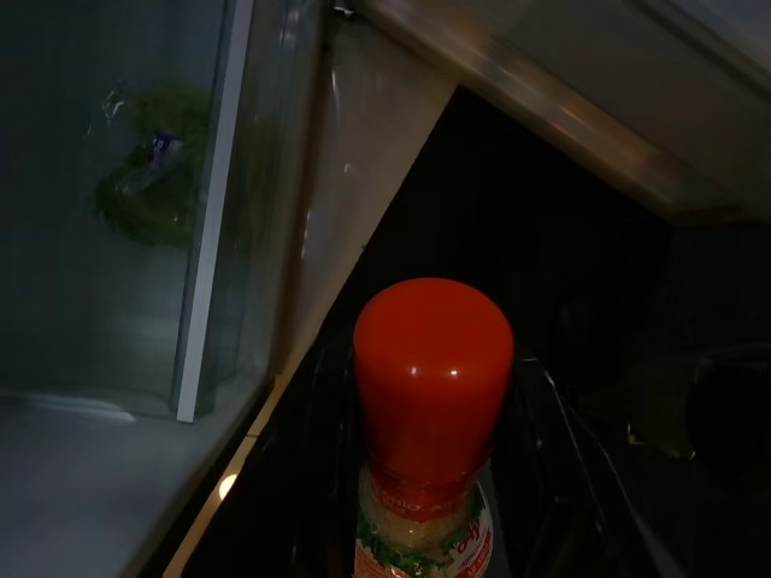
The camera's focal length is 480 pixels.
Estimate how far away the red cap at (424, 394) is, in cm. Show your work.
Actual size ≈ 2.2 cm
Edges: (360, 394), (504, 394)
Apparent size = 504 - 360 = 144 px
Distance = focal length × actual size / apparent size = 480 × 2.2 / 144 = 7.3 cm
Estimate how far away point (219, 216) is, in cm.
29.6
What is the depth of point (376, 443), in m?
0.080
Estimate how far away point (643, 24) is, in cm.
33.0
